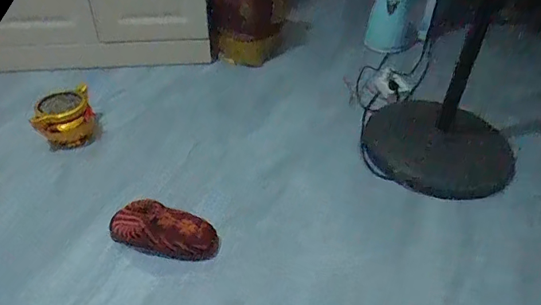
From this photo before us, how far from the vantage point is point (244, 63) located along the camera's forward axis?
1796 millimetres

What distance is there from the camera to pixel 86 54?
5.337 feet

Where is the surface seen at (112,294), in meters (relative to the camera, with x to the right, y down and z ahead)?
(-0.320, 0.288, 0.879)

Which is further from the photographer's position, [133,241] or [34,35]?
[34,35]

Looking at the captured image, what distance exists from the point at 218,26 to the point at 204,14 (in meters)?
0.091

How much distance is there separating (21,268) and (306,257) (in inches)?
24.43

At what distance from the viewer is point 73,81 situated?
1646mm

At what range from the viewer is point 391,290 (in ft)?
2.906

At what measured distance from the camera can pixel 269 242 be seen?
96.4 cm

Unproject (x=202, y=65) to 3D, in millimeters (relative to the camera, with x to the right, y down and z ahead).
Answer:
(-274, -353, 1752)

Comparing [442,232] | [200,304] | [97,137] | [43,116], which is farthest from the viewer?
[97,137]

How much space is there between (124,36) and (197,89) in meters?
0.349

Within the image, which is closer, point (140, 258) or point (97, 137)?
point (140, 258)

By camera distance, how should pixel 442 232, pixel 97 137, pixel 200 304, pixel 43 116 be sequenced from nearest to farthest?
pixel 200 304, pixel 442 232, pixel 43 116, pixel 97 137

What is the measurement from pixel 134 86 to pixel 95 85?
0.483ft

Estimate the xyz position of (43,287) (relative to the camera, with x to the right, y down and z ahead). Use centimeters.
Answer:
(-47.2, 28.1, 90.3)

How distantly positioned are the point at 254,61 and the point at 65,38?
712 mm

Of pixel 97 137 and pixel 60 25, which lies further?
pixel 60 25

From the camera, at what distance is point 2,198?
112.9cm

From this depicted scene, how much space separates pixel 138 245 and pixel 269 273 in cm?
29.4

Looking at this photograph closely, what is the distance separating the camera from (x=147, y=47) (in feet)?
5.563

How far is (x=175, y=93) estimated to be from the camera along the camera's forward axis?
176.5cm

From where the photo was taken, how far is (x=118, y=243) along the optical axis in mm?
976
